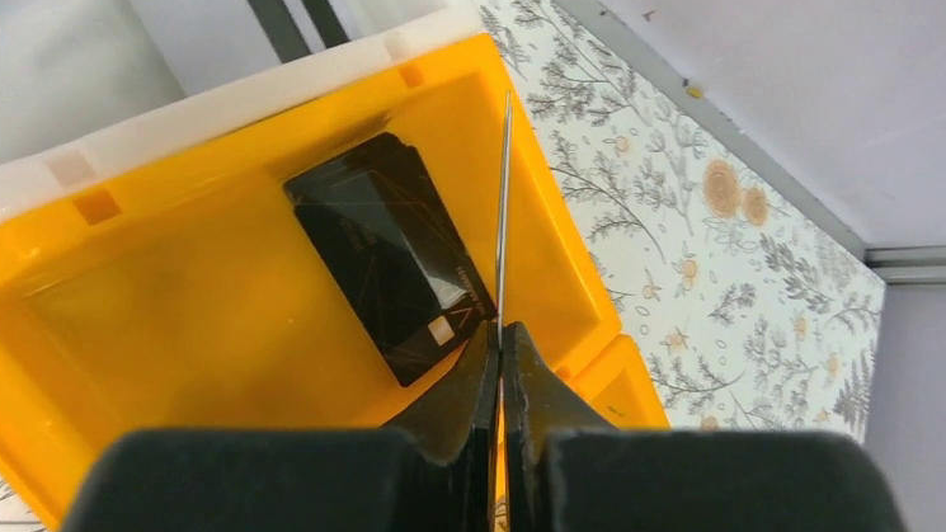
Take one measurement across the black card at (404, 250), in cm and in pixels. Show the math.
Real size ≈ 5.7 cm
Endpoints: (340, 287), (453, 223)
Size in the image = √((453 − 340)² + (287 − 223)²) = 130 px
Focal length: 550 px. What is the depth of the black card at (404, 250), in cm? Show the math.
Distance from the camera = focal length × real size ÷ size in the image = 550 × 5.7 ÷ 130 = 24.1 cm
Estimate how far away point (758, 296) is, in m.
0.396
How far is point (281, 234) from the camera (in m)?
0.215
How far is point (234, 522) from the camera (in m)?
0.031
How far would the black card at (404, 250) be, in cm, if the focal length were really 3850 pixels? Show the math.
Distance from the camera = focal length × real size ÷ size in the image = 3850 × 5.7 ÷ 130 = 168.8 cm
